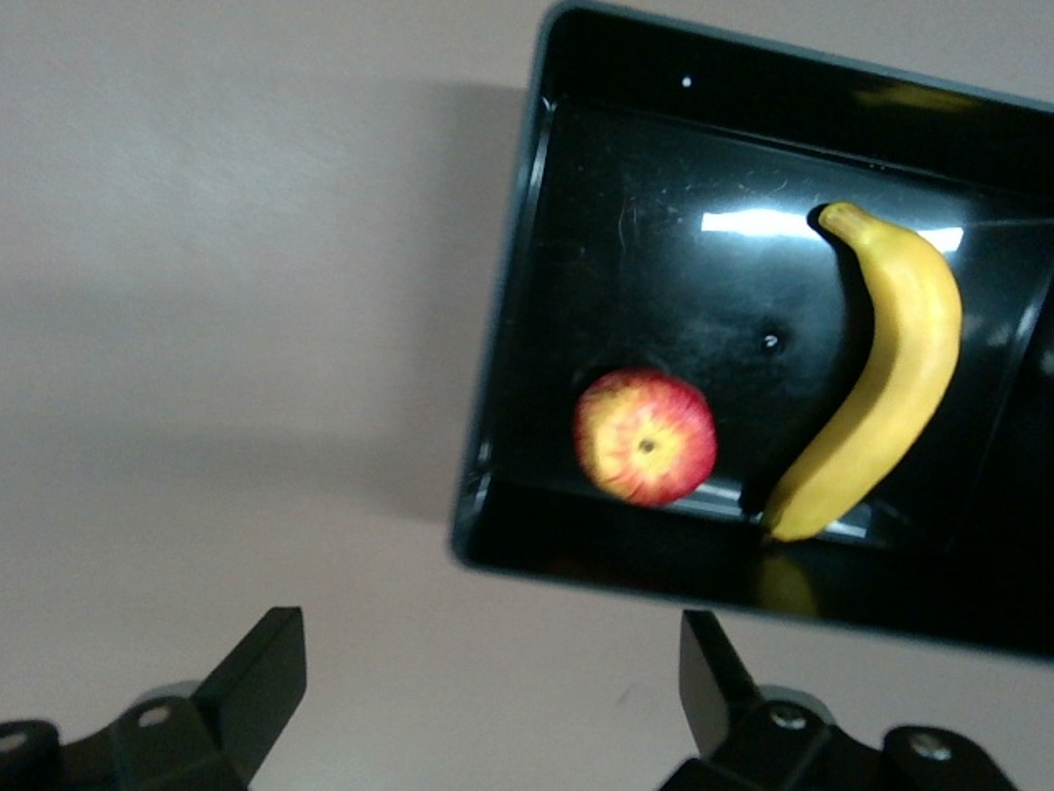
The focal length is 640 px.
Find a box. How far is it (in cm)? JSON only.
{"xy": [513, 330], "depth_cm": 36.9}
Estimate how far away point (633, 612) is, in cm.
41.3
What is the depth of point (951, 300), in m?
0.332
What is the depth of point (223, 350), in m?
0.370
